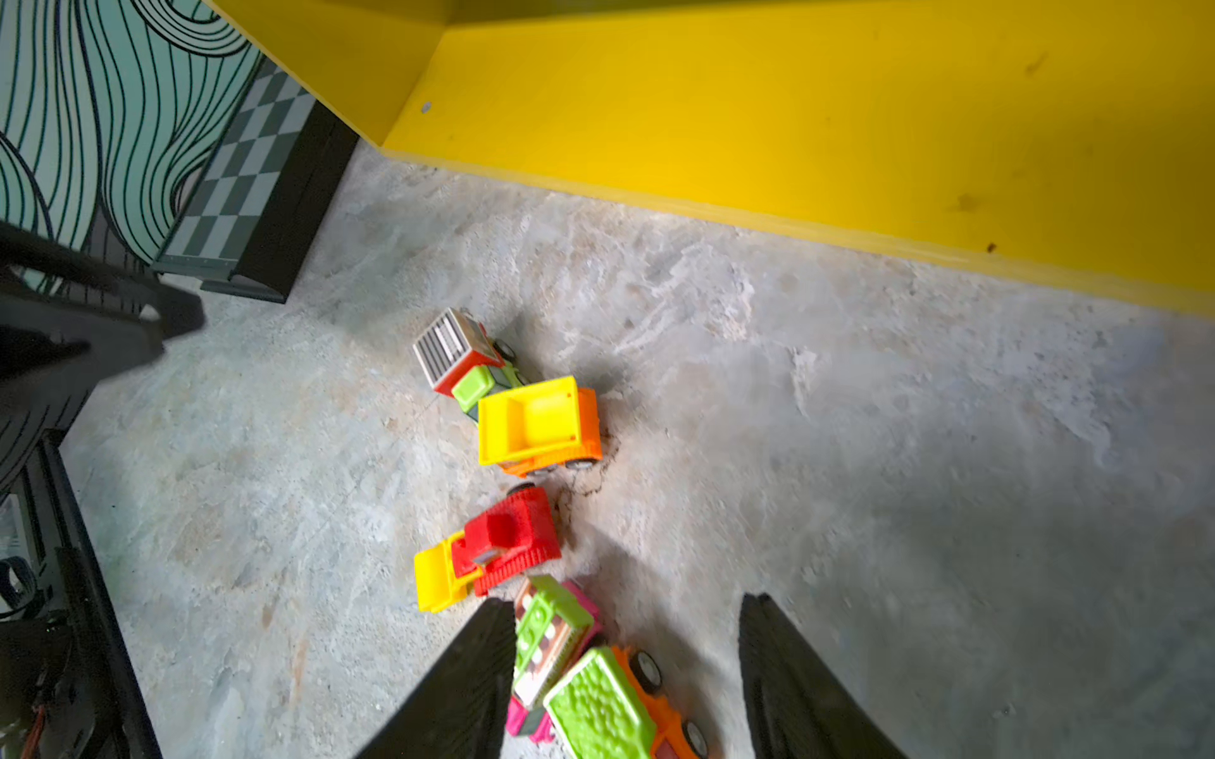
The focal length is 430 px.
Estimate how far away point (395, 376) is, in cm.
25.3
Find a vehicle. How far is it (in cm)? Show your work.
Location: (538, 431)
Opposite edges: (479, 437), (598, 419)
Apparent size = √((598 - 479)² + (437 - 419)²) = 120 px
Actual size ≈ 4.8 cm
Depth = focal length × actual size / apparent size = 430 × 4.8 / 120 = 17.2 cm
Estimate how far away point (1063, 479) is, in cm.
12.2
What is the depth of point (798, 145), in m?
0.174
